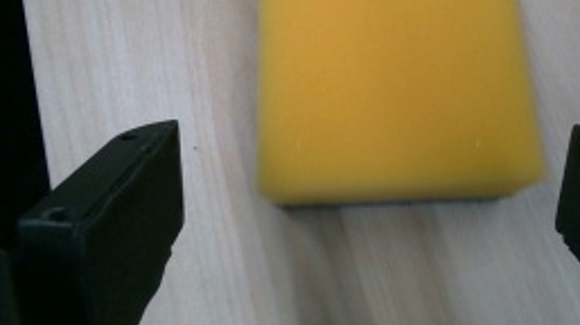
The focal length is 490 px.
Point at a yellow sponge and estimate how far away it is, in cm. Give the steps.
Location: (398, 113)
Endpoints: (260, 21), (517, 21)
Size in pixels = 517 - 260 = 257 px
Physical size ≈ 6.9 cm
Depth = focal length · physical size / size in pixels = 490 · 6.9 / 257 = 13.2 cm
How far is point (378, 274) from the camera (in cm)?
14.4
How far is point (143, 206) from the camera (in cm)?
7.9
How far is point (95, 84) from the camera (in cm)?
16.5
